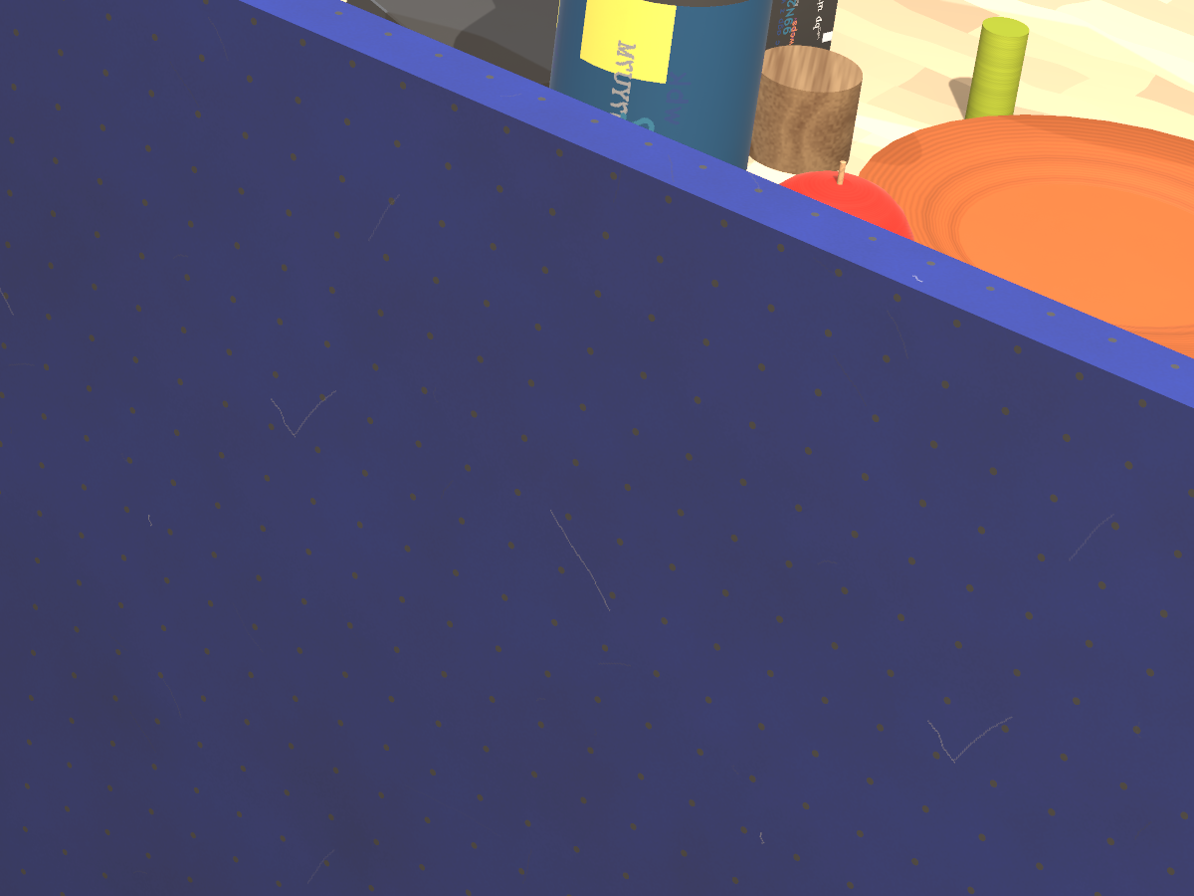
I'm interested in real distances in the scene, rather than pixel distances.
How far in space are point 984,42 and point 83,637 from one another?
83.0 cm

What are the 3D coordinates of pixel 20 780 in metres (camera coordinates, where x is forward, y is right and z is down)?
(1.085, -0.170, 0.098)

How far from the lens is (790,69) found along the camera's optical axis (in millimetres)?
1715

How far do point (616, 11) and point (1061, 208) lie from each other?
309 millimetres

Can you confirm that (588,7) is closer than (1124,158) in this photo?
Yes

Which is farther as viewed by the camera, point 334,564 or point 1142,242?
point 1142,242

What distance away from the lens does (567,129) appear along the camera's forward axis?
877 mm

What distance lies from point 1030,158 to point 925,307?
92.9 cm

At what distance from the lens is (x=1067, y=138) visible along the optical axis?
1757 millimetres

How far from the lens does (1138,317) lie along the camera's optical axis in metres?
1.627

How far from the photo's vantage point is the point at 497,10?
173.8 cm

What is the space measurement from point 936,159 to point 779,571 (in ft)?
2.835

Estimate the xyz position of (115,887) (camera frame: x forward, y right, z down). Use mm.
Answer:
(1077, -141, 129)

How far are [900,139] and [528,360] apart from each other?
0.848m

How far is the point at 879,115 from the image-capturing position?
1785mm

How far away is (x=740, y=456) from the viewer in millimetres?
876

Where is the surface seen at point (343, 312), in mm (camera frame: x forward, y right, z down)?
(936, -65, -35)

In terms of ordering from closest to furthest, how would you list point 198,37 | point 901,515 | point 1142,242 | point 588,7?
point 901,515 < point 198,37 < point 588,7 < point 1142,242

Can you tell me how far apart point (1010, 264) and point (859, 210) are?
0.441 feet

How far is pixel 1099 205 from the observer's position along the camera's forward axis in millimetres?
1719

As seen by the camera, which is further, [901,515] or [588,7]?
[588,7]

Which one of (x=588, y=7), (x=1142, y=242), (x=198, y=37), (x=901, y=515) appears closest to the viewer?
(x=901, y=515)

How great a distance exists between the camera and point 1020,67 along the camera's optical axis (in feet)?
5.804
